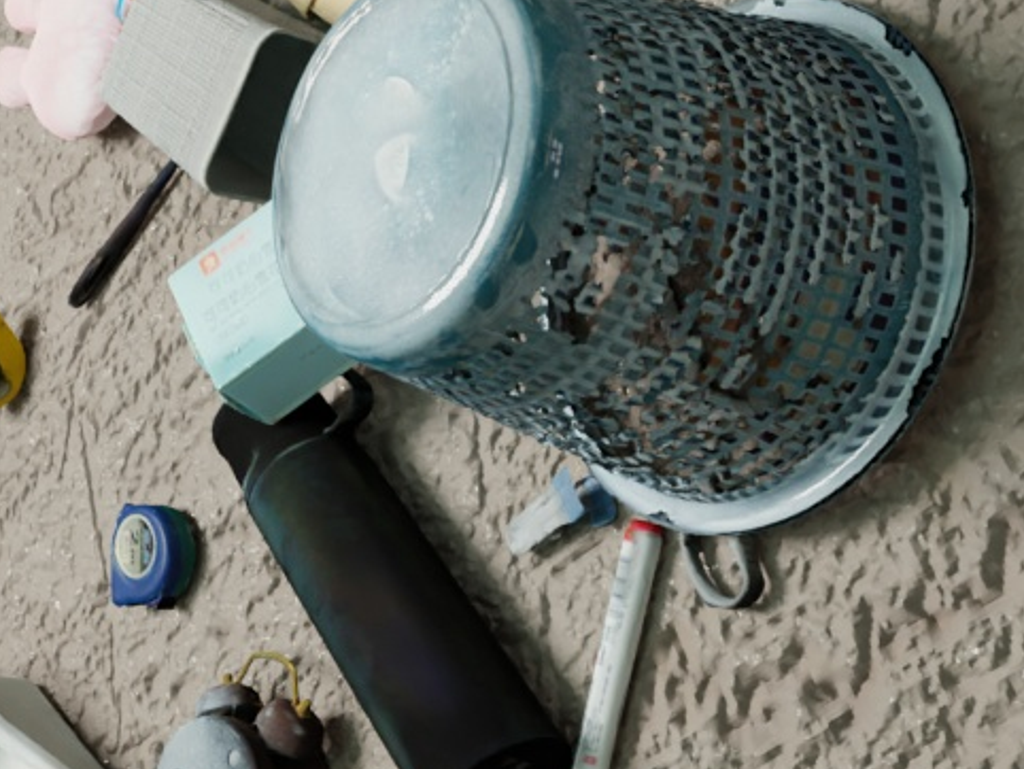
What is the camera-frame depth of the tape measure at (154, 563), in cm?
105.4
